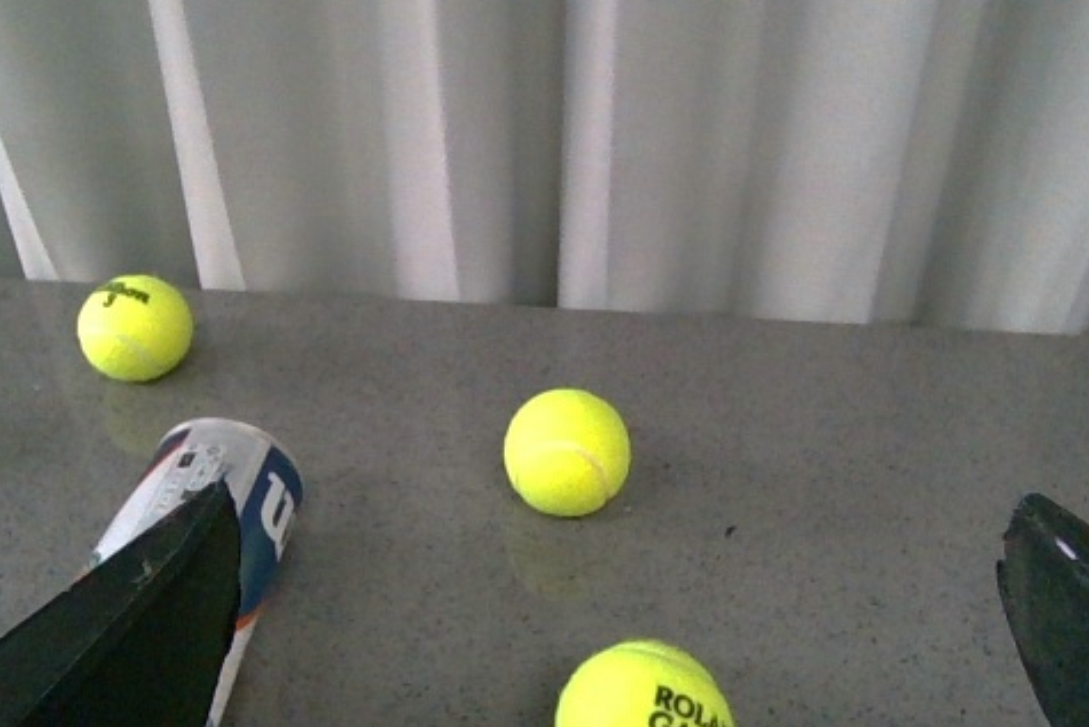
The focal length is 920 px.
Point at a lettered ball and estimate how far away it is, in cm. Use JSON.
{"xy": [134, 322], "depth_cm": 56.9}
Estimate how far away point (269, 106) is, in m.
0.65
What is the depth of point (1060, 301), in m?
0.66
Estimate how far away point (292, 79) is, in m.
0.64
